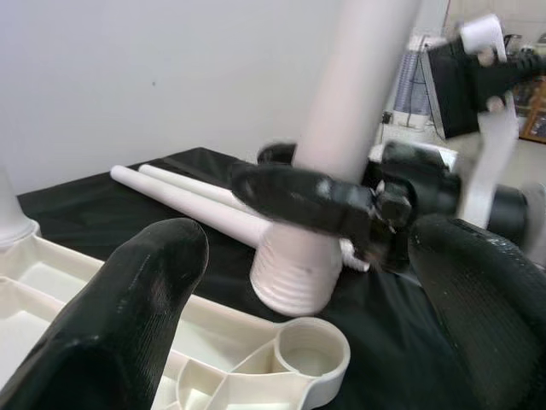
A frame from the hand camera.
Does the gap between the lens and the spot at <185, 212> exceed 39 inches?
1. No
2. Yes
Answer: 1
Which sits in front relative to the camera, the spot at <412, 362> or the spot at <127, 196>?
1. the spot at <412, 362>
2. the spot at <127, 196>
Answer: 1
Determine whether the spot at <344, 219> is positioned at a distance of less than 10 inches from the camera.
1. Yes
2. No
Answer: 1
